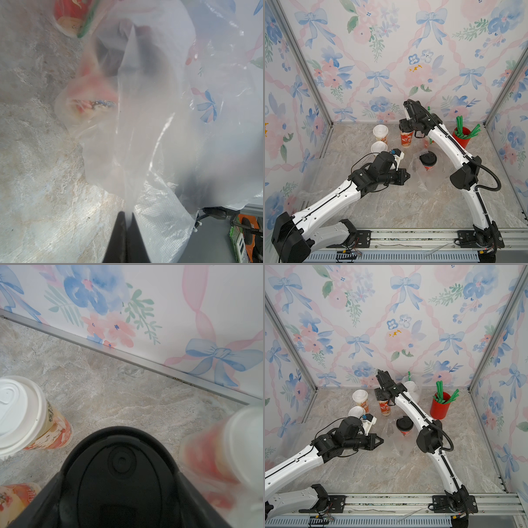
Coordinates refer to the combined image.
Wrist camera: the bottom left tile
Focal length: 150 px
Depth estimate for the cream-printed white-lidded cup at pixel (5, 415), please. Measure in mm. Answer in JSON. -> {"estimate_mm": 151}
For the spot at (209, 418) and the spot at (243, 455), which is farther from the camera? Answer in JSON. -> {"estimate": "spot at (209, 418)"}
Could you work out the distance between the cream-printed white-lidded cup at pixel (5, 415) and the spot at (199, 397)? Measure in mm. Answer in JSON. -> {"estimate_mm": 373}
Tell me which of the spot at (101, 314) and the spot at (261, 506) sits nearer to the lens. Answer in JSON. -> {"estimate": "spot at (261, 506)"}
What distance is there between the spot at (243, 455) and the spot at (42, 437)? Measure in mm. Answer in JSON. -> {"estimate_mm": 234}
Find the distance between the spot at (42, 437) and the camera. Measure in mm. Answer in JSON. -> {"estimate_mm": 188}
